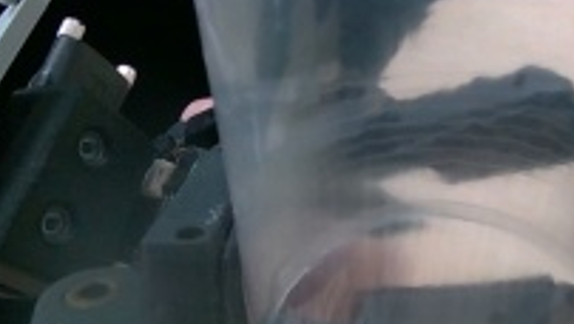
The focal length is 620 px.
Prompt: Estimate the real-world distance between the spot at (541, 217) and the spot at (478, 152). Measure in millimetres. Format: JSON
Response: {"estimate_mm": 11}

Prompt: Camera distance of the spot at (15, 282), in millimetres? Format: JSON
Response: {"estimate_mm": 146}

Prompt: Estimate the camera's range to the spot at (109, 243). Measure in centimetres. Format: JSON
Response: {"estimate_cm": 16.0}

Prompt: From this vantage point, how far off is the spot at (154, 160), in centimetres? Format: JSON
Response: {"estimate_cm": 17.1}

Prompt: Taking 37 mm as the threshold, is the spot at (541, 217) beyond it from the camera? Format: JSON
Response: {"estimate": true}

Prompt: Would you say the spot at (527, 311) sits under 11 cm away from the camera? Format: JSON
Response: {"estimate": true}

